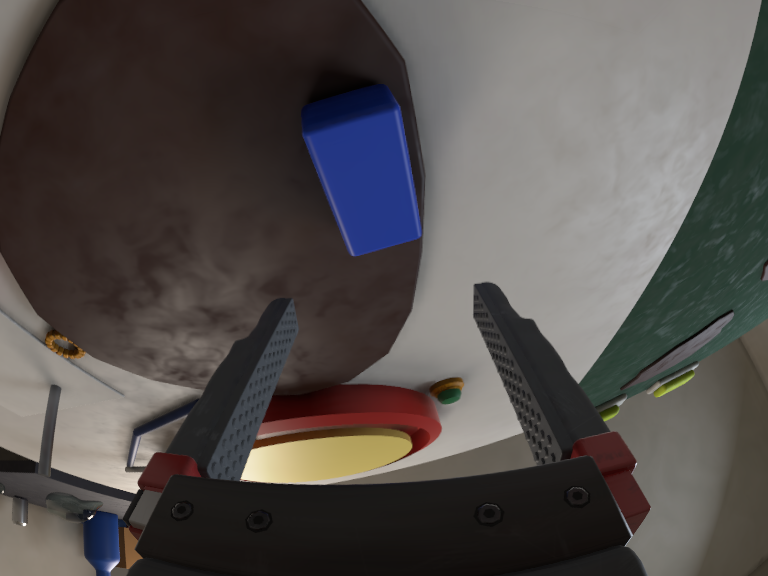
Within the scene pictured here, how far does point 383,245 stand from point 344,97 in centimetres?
8.8

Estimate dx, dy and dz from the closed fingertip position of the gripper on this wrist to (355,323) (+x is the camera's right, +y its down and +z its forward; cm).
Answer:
(-2.5, 2.3, 16.4)

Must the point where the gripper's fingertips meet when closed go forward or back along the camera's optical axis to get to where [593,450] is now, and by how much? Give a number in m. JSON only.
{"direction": "back", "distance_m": 0.101}

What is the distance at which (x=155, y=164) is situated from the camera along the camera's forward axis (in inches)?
6.70

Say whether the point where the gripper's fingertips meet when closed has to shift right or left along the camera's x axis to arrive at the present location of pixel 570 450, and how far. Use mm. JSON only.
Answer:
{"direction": "right", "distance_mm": 42}

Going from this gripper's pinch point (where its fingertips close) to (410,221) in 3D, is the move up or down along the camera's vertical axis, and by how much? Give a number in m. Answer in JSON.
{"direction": "up", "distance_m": 0.046}

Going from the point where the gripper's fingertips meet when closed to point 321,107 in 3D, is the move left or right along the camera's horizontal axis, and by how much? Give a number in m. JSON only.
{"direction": "left", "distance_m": 0.029}

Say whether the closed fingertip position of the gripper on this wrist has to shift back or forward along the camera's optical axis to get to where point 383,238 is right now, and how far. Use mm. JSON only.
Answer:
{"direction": "forward", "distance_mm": 45}

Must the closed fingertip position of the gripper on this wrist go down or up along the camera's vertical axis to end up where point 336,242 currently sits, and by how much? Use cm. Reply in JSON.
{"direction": "up", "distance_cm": 3.9}

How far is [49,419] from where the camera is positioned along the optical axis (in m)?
0.303

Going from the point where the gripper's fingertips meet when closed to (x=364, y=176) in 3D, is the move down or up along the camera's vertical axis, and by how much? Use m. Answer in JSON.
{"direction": "up", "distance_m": 0.063}

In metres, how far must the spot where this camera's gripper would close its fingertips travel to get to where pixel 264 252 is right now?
0.113

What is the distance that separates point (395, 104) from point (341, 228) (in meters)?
0.075

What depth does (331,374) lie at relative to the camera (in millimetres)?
403

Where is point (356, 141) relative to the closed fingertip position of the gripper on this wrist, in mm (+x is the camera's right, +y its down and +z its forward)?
(-12, -74, -8)

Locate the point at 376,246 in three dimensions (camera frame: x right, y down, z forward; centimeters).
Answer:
(-0.4, -2.4, 21.7)

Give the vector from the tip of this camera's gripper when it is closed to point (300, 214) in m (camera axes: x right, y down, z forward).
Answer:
(-0.051, -0.054, 0.055)

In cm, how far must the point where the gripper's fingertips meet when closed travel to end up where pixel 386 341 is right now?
20.6

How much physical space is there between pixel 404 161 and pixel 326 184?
39 mm

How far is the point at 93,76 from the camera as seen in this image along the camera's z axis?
0.397 feet
